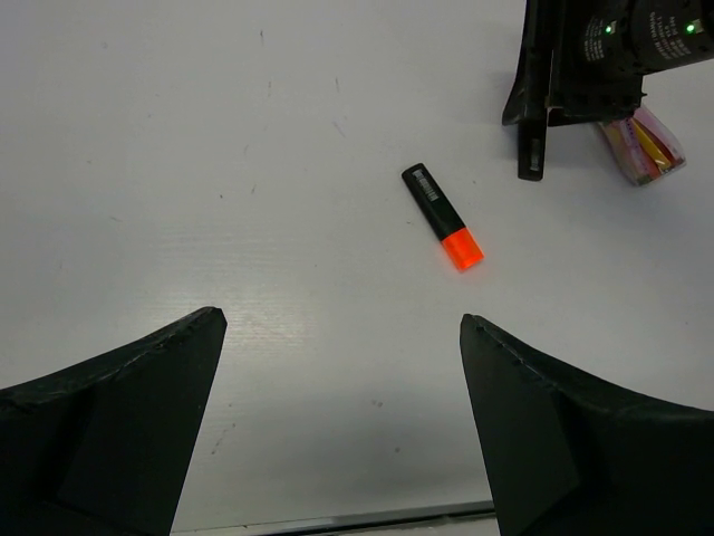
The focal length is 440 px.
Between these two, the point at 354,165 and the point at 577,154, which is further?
the point at 577,154

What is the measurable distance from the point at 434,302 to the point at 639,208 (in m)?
0.24

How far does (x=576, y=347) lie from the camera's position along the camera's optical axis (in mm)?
394

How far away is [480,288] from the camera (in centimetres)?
39.3

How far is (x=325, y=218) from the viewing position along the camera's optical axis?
0.39m

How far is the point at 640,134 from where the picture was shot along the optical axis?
0.41 meters

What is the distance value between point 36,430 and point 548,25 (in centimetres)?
38.8

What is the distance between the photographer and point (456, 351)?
37.8 cm

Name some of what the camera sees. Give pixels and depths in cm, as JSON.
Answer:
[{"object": "orange cap", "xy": [462, 249], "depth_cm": 38.3}, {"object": "tube", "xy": [643, 149], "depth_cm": 40.6}]

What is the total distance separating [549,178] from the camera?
42.6cm

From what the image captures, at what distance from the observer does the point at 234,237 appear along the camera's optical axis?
1.220ft

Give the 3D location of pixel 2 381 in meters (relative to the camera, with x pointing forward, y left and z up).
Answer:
(0.325, 0.266, -0.082)

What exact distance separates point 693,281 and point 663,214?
71 mm

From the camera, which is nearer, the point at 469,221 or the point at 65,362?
the point at 65,362

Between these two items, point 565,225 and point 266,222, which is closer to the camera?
point 266,222

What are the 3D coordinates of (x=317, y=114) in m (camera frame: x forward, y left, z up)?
(0.406, 0.037, 0.146)

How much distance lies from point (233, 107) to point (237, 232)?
11.8cm

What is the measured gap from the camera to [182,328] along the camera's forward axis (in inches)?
4.74
